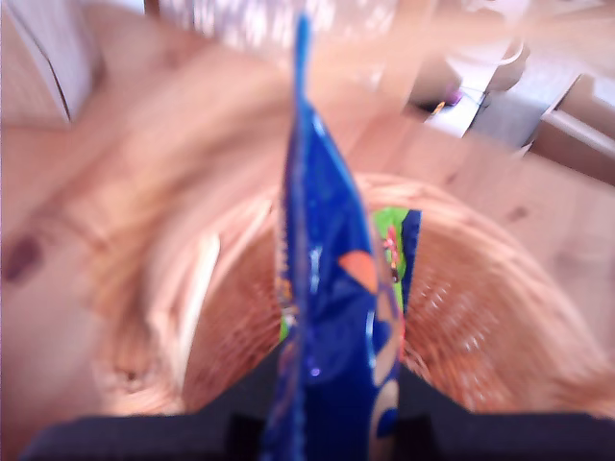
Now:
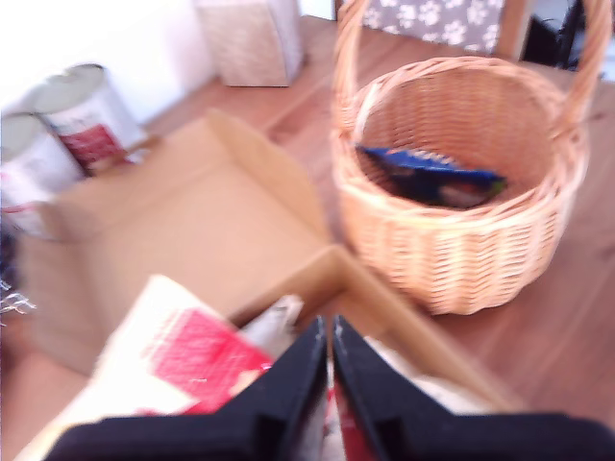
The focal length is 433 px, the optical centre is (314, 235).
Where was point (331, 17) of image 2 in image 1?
[144, 12]
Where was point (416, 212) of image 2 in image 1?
out of view
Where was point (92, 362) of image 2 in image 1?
out of view
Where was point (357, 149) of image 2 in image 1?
hidden
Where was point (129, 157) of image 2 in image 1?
out of view
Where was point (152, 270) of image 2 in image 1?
out of view
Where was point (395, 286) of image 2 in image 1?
out of view
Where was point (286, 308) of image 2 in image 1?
out of view
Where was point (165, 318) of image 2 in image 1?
out of view
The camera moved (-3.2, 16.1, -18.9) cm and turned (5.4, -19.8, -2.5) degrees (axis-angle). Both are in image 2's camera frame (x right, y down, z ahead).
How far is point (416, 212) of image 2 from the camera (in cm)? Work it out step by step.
In image 1: out of view, so can't triangulate
Estimated depth ≈ 28.2 cm
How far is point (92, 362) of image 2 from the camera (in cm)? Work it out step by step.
In image 1: out of view, so can't triangulate
Estimated depth ≈ 32.8 cm
